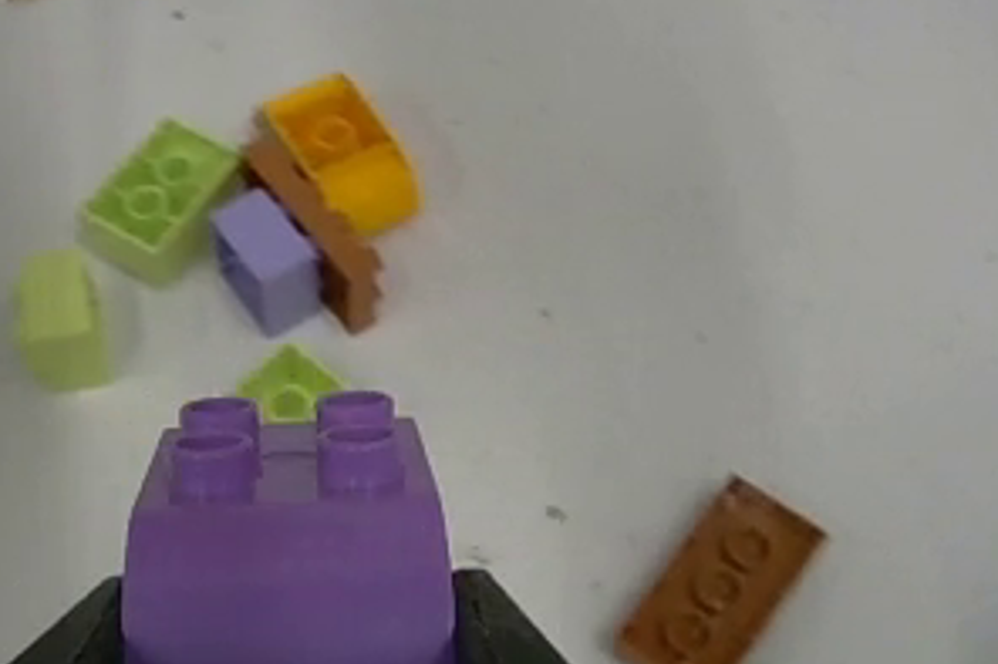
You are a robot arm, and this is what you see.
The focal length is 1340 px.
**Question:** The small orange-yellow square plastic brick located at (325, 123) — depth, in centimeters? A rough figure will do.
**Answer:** ~44 cm

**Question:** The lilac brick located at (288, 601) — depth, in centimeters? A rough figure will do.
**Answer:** ~13 cm

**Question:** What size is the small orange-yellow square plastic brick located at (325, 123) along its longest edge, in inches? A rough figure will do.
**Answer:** ~2 in

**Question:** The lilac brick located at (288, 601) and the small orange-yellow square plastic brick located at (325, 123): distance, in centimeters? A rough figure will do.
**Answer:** ~34 cm

